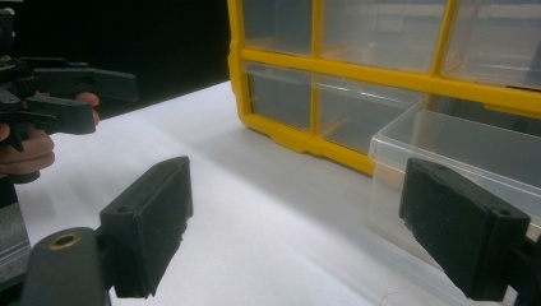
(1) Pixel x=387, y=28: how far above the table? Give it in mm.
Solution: 153 millimeters.
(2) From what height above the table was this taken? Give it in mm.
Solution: 192 millimeters.
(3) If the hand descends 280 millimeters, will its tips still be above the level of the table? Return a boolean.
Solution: False.
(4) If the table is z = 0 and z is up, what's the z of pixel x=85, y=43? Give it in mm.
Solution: 124 millimeters.
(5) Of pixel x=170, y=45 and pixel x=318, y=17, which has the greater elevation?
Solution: Pixel x=318, y=17.
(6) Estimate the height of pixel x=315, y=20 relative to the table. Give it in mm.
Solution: 158 millimeters.
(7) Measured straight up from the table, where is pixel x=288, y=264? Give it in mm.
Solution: 0 millimeters.
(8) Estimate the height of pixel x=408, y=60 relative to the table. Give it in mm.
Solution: 130 millimeters.
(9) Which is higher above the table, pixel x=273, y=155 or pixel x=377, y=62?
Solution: Pixel x=377, y=62.
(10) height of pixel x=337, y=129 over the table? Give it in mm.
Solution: 42 millimeters.
